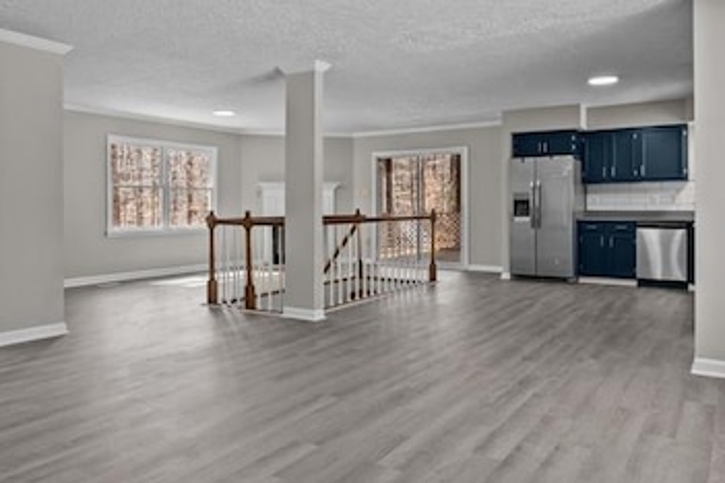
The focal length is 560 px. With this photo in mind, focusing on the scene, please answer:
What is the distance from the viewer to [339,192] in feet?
35.5

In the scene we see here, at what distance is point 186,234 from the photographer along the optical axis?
31.6 ft

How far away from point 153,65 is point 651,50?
4.67 metres

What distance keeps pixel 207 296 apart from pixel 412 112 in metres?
3.88

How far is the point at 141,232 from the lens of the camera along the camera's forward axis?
8.94 meters

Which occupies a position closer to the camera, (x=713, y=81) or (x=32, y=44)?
(x=713, y=81)

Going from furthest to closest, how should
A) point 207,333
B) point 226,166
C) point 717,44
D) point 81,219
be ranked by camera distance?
point 226,166
point 81,219
point 207,333
point 717,44

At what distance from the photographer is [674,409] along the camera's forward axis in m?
2.93

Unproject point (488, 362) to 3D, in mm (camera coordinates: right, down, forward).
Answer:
(883, 828, 3912)

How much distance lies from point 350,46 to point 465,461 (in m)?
3.60

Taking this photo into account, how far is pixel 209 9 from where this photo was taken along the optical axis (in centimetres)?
392

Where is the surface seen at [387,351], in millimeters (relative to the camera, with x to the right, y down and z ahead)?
(198, 813, 4252)

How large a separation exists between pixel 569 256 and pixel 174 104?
5763 mm

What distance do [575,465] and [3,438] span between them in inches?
103

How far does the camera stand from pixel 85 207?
8295mm

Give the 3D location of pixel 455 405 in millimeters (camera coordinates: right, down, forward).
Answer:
(514, 884, 3095)

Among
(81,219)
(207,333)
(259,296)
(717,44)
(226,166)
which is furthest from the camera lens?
(226,166)

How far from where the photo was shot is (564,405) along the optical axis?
3.03 meters

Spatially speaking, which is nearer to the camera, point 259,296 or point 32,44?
point 32,44

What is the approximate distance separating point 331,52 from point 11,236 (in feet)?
9.95

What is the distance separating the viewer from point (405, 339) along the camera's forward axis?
4629 mm

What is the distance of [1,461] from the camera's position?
257 cm

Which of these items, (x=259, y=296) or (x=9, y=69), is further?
(x=259, y=296)
